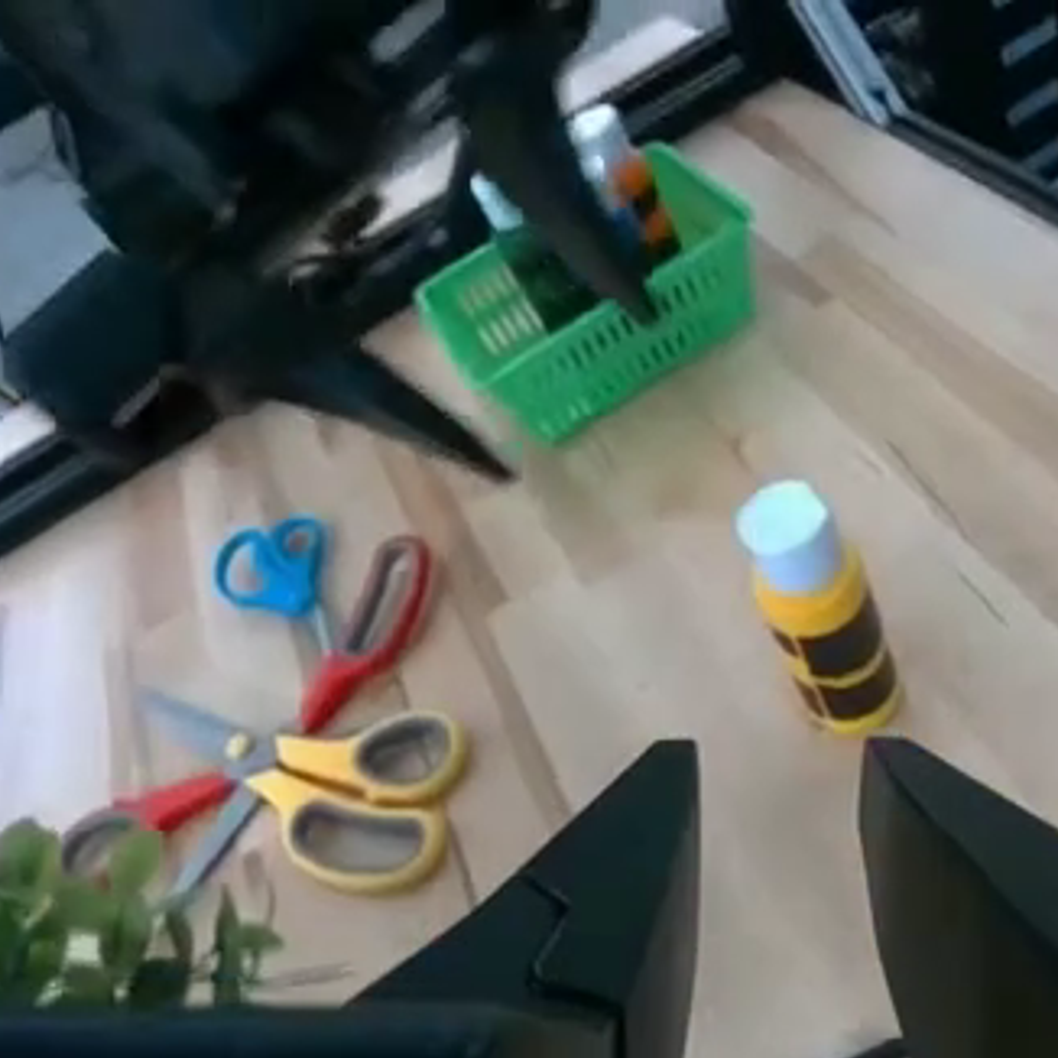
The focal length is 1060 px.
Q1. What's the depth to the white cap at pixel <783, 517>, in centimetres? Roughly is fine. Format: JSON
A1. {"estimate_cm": 30}

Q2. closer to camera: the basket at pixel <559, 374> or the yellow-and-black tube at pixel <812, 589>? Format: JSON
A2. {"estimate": "yellow-and-black tube"}

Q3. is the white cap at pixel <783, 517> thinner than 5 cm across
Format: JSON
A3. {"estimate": true}

